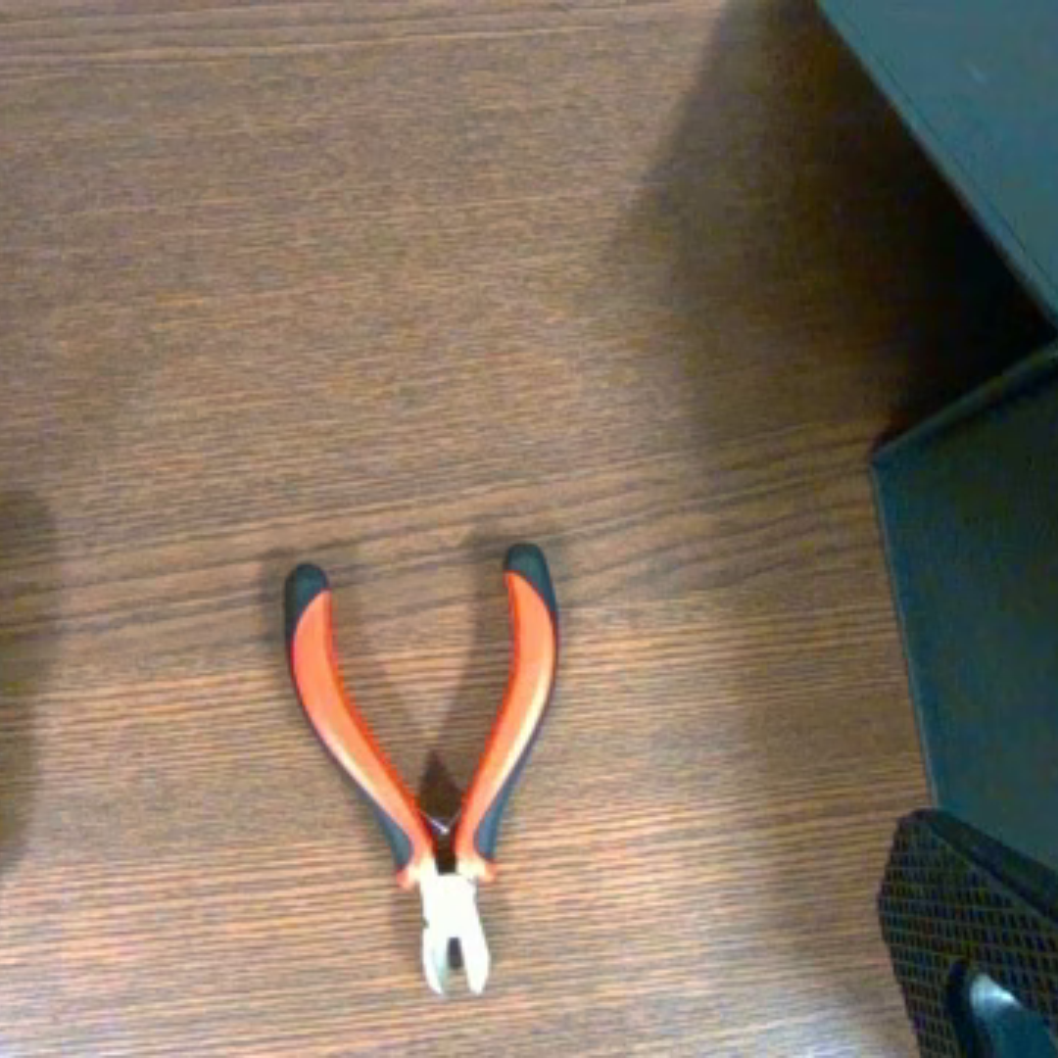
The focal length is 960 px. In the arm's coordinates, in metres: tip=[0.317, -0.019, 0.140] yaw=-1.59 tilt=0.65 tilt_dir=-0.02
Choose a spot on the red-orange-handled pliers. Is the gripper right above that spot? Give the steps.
Red-orange-handled pliers: at (448, 886)
Spot straight below the gripper: (431, 779)
Offset right in the image ≈ 0.004 m
Offset up in the image ≈ -0.024 m
Image right, in the arm's axes = (cos(yaw), sin(yaw)) = (cos(-1.59), sin(-1.59)) = (-0.019, -1.000)
Image up, in the arm's axes = (-sin(yaw), cos(yaw)) = (1.000, -0.019)
Move = offset right · image right + offset up · image up = 0.004 · (-0.019, -1.000) + (-0.024) · (1.000, -0.019) = (-0.024, -0.004) m
New position = tip + move = (0.317, -0.019) + (-0.024, -0.004) = (0.293, -0.023) m
Distance to move = √((-0.024)² + (-0.004)²) = 0.024 m
Lined up (within 0.02 m)? 0.024 ≥ 0.02, so no
